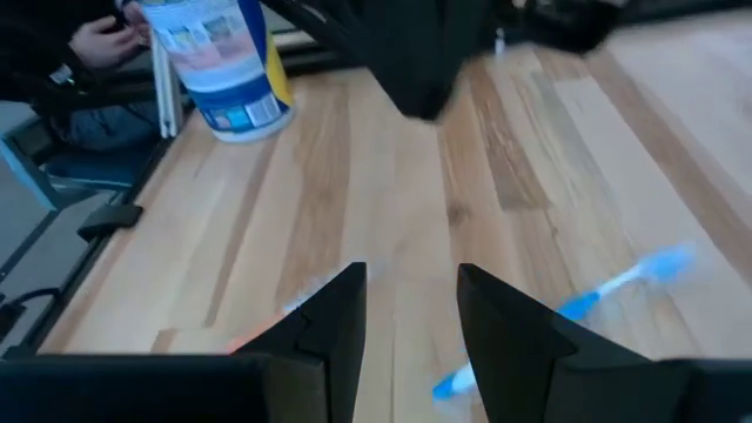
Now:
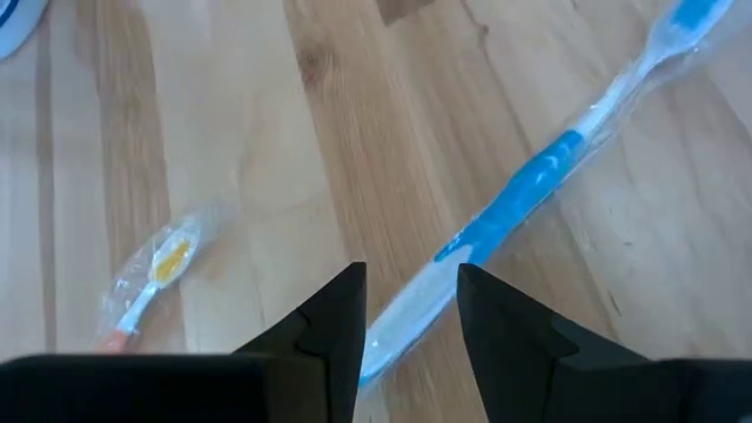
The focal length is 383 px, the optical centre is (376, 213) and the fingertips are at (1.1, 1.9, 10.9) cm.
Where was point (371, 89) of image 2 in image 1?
[489, 237]
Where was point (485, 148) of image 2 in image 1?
[549, 283]
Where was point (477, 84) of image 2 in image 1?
[549, 252]
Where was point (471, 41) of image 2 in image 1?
[548, 233]
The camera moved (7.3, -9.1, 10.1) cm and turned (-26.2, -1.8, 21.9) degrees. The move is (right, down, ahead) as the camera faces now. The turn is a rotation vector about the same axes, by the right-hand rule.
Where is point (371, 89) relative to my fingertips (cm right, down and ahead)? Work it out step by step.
In image 1: (489, 237)
Lens distortion: small
Without the rotation = (489, 237) rotated by (26.2, 1.8, -21.9) degrees = (480, 3)
Parallax in x = 480 - 371 = 109 px
Pixels from centre = 480 - 376 = 104 px
Depth = (focal length * move right - pixels from centre * move ahead) / parallax = (383 * 7.3 - 104 * 10.1) / 109 = (2795.9 - 1050.4) / 109 = 1745.5 / 109 = 16.0 cm
Right of the camera = (x - centre x) * depth / focal length = (371 - 376) * 16.0 / 383 = -0.2 cm
Down from the camera = (y - centre y) * depth / focal length = (89 - 213) * 16.0 / 383 = -5.2 cm
From the fingertips = (right, down, depth) - fingertips = (-0.2, -5.2, 16.0) - (1.1, 1.9, 10.9) = (-1.3, -7.1, 5.1) cm
Between the fingers? no
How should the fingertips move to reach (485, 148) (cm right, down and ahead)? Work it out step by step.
In image 1: (549, 283)
Lens distortion: small
Without the rotation = (549, 283) rotated by (26.2, 1.8, -21.9) degrees = (555, 29)
Parallax in y = 29 - 148 = -119 px
Pixels from centre = 29 - 213 = -184 px
Depth = (focal length * move down - pixels from centre * move ahead) / parallax = (383 * (-9.1) - (-184) * 10.1) / (-119) = (-3485.3 - (-1858.4)) / (-119) = -1626.9 / (-119) = 13.7 cm
Right of the camera = (x - centre x) * depth / focal length = (485 - 376) * 13.7 / 383 = 3.9 cm
Down from the camera = (y - centre y) * depth / focal length = (148 - 213) * 13.7 / 383 = -2.3 cm
From the fingertips = (right, down, depth) - fingertips = (3.9, -2.3, 13.7) - (1.1, 1.9, 10.9) = (2.8, -4.2, 2.8) cm
Between the fingers? no
